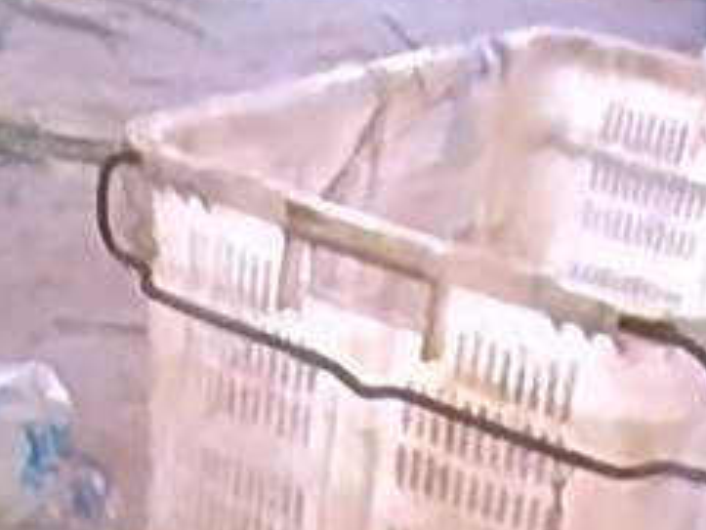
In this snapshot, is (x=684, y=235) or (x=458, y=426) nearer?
(x=458, y=426)

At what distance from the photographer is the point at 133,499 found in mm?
1498

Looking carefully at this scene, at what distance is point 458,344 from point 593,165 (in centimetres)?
73.6

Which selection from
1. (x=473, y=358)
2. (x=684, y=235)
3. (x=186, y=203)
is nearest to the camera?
(x=473, y=358)

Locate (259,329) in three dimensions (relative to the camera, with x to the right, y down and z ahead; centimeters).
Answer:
(-6.8, 4.7, 140.7)

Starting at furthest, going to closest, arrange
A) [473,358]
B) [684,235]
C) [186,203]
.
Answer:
[684,235]
[186,203]
[473,358]

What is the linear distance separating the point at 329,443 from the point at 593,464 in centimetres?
20.3

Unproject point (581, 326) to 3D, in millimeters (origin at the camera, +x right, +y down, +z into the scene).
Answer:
(138, 37, 1180)

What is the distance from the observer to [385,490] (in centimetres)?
130.1

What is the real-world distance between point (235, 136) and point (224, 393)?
21.6cm

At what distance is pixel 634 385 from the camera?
120.0 centimetres

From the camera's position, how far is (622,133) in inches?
75.91

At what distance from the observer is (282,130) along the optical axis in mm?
1575

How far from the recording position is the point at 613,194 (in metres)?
1.90

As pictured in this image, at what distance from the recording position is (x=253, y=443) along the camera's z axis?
4.610ft

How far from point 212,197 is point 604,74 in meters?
0.66

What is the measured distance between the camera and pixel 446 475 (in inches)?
49.99

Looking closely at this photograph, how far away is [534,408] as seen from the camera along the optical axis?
1227 mm

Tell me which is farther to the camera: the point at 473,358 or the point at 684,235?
the point at 684,235

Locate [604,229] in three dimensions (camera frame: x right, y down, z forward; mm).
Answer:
(241, -33, 1878)

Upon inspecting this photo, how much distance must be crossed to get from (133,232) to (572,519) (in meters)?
0.40

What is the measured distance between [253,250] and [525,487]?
0.28 meters

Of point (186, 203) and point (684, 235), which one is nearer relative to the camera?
point (186, 203)
